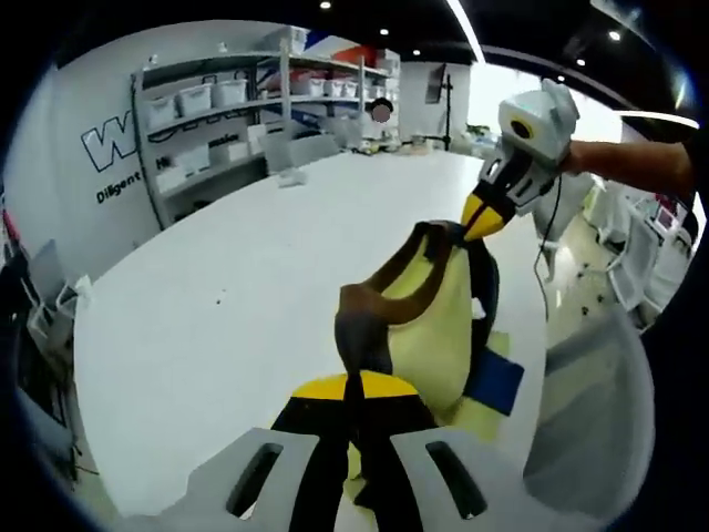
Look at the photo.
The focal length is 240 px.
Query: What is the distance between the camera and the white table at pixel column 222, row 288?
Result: 44.0 centimetres
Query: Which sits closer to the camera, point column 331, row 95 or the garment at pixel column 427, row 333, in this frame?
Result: the garment at pixel column 427, row 333
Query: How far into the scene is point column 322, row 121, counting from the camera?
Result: 302.6 centimetres
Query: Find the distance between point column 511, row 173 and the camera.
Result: 20.8 centimetres
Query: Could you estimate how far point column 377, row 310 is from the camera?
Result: 14.0 centimetres
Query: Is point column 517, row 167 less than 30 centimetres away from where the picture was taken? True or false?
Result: true
